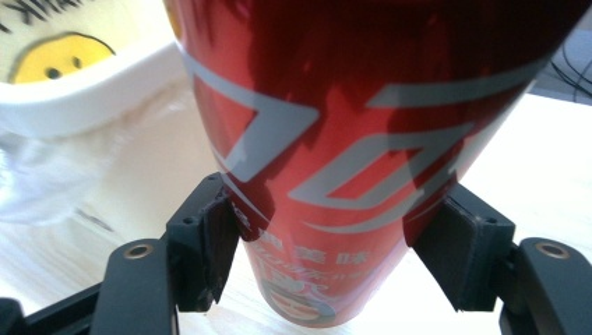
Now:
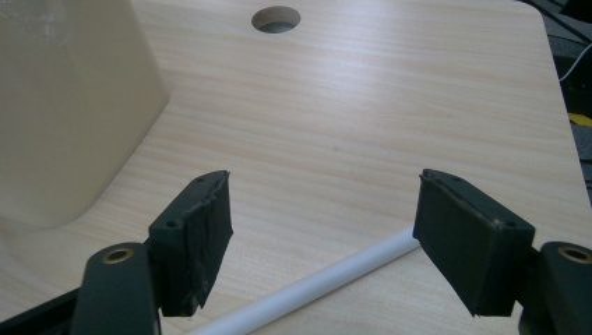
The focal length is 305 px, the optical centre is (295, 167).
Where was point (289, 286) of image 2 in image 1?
out of view
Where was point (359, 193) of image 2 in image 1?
hidden
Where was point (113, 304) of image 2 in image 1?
on the gripper
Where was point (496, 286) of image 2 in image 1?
on the gripper
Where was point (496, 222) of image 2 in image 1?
on the gripper
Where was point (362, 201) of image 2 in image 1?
hidden
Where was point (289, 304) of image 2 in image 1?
out of view
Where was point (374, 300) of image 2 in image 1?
out of view
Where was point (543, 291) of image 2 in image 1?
on the gripper
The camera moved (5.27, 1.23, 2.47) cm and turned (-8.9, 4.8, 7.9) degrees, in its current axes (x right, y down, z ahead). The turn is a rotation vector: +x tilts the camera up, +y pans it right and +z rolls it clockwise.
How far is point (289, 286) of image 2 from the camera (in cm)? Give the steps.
Same point in image 1: out of view, so can't triangulate
Estimated depth ≈ 16.1 cm
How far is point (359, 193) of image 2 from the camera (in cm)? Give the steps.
Same point in image 1: hidden, so can't triangulate
Estimated depth ≈ 19.5 cm
